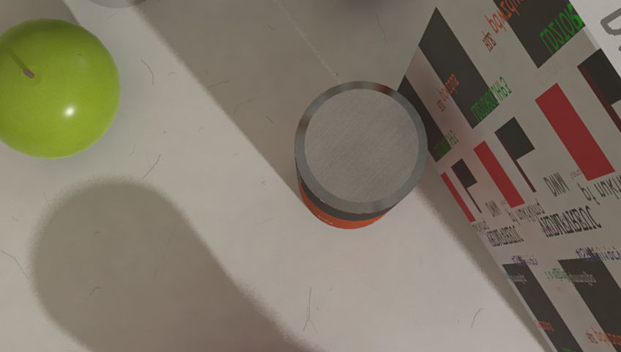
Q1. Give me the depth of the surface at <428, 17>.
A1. 21.1 in

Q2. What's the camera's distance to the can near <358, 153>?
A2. 15.5 in

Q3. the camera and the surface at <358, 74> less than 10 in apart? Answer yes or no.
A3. no

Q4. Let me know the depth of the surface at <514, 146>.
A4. 14.1 in

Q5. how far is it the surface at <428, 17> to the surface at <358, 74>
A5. 1.9 in

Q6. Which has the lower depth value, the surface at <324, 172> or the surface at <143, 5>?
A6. the surface at <324, 172>

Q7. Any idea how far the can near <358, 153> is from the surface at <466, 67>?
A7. 2.4 in

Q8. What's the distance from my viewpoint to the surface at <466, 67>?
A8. 14.0 in

